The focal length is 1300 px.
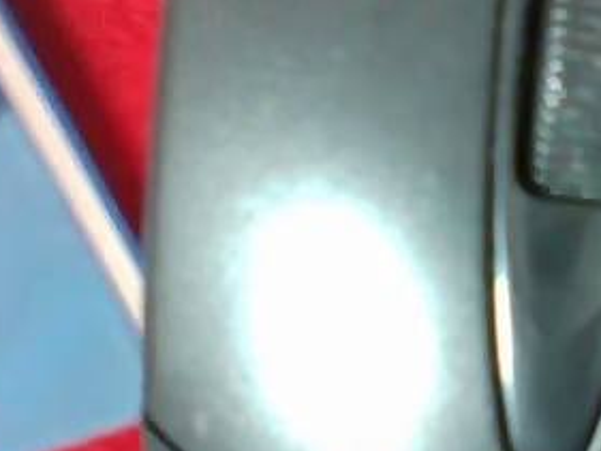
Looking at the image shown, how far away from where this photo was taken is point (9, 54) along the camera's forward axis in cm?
23.6

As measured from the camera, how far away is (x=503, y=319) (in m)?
0.088

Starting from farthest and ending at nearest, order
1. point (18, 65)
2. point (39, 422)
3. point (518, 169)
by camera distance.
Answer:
1. point (39, 422)
2. point (18, 65)
3. point (518, 169)

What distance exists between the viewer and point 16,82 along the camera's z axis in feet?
0.778

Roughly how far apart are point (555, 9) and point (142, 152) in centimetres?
16.8

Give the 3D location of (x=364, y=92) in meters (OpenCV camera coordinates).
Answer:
(0.004, -0.009, 0.089)

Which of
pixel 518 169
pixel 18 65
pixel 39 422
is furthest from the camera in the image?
pixel 39 422

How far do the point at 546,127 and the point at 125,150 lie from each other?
16.8 cm

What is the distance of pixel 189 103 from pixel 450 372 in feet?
0.086

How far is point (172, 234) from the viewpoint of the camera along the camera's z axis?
9.4 cm

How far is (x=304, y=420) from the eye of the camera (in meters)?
0.092

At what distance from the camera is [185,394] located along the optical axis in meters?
0.095

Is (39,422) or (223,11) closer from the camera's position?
(223,11)

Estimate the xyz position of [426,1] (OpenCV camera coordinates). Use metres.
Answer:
(0.008, -0.015, 0.088)

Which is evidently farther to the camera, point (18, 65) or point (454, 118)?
point (18, 65)

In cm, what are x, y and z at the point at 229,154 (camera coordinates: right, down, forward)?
(-0.5, -0.5, 9.2)

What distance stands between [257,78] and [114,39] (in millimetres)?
155

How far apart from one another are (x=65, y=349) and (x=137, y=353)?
13 millimetres

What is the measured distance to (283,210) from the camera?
9.1 cm

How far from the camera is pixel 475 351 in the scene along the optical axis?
3.51 inches

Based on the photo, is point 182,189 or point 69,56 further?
point 69,56

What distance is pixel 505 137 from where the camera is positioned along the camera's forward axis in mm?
87
